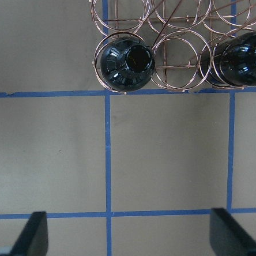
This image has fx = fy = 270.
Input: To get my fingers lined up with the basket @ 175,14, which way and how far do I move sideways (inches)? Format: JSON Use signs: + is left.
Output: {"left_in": -4.4}
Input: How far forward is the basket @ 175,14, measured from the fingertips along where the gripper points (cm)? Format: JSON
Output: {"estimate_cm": 35.3}
